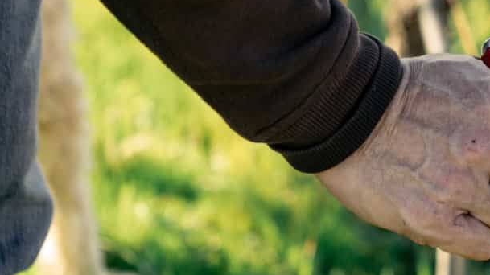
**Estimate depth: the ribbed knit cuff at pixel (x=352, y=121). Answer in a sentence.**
From the lens, the ribbed knit cuff at pixel (x=352, y=121) is about 0.789 m away.

